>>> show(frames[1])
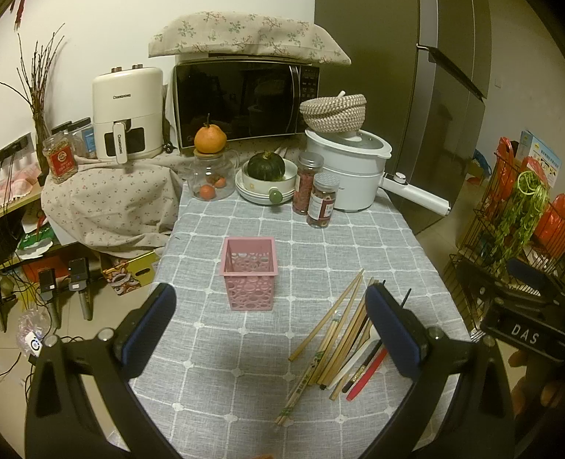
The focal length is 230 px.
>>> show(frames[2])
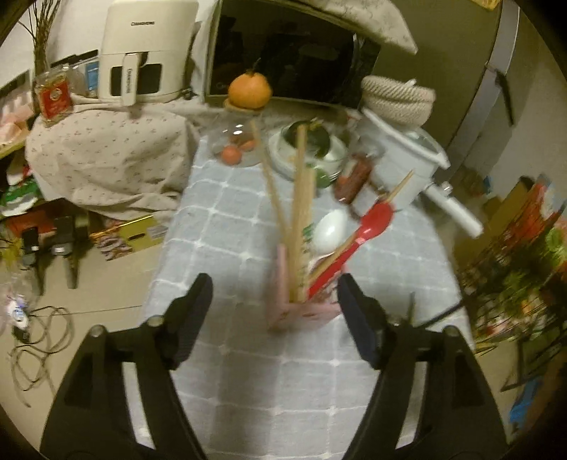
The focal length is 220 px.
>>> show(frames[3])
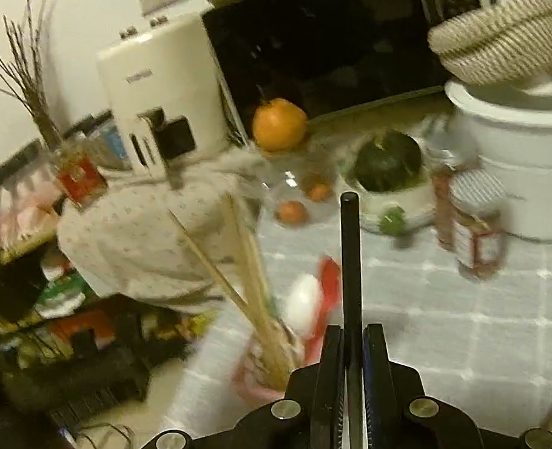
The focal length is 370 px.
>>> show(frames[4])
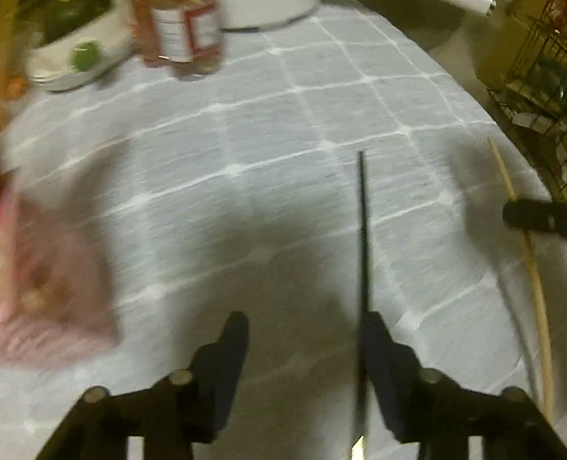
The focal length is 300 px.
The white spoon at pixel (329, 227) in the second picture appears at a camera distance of 0.220 m.
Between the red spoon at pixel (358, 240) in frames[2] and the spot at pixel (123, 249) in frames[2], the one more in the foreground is the red spoon at pixel (358, 240) in frames[2].
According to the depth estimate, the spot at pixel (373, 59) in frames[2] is 0.437 m from the camera.
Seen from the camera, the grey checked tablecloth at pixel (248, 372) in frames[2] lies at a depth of 0.210 m.
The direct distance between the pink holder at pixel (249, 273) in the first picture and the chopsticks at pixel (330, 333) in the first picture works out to 0.161 m.
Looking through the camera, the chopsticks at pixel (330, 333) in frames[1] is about 0.320 m away.
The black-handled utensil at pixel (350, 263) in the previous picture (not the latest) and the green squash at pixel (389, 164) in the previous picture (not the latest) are 0.380 m apart.
